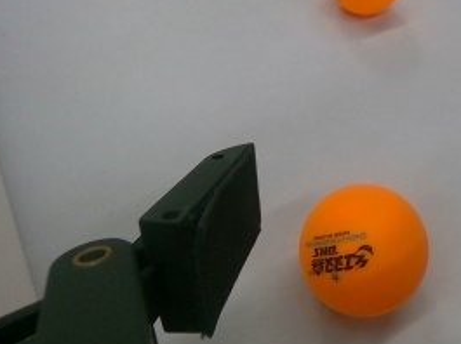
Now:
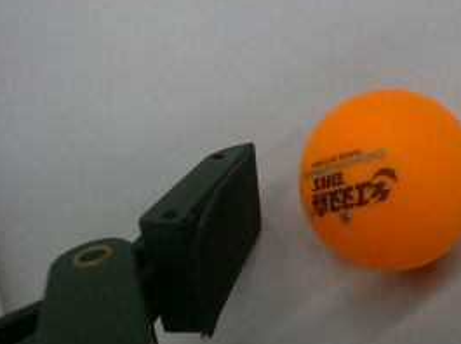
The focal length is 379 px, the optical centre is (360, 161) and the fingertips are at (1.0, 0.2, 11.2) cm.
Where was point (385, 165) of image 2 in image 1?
[366, 243]
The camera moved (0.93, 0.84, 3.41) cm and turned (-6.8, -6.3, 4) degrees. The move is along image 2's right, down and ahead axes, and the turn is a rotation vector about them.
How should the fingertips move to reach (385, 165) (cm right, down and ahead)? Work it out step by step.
In image 1: (366, 243)
Lens distortion: small
Without the rotation = (366, 243) rotated by (6.8, 6.3, -4) degrees = (412, 195)
Parallax in y = 195 - 165 = 30 px
Pixels from centre = 195 - 161 = 34 px
Depth = (focal length * move down - pixels from centre * move ahead) / parallax = (379 * 0.84 - 34 * 3.41) / 30 = (318.36 - 115.94) / 30 = 202.42 / 30 = 6.7 cm
Right of the camera = (x - centre x) * depth / focal length = (385 - 360) * 6.7 / 379 = 0.4 cm
Down from the camera = (y - centre y) * depth / focal length = (165 - 161) * 6.7 / 379 = 0.1 cm
From the fingertips = (right, down, depth) - fingertips = (0.4, 0.1, 6.7) - (1.0, 0.2, 11.2) = (-0.6, -0.1, -4.5) cm
If I closed now, would that point be between the fingertips? maybe
